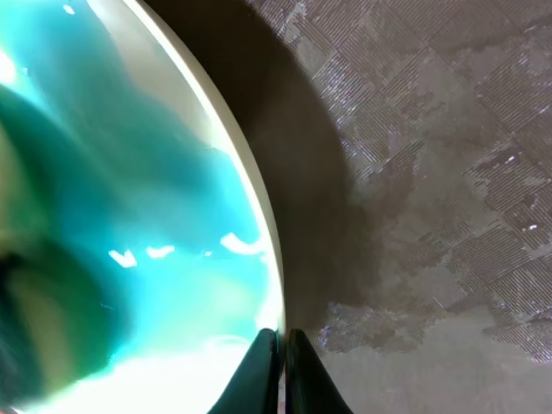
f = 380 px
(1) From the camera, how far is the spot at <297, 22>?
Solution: 3.2 inches
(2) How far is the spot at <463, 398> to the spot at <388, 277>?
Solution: 1.6 inches
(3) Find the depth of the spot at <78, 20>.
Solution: 3.7 inches
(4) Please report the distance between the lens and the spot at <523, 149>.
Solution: 2.9 inches
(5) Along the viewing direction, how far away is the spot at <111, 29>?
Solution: 3.6 inches
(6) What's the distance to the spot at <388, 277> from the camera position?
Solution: 3.8 inches
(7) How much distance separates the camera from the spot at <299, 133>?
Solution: 3.6 inches
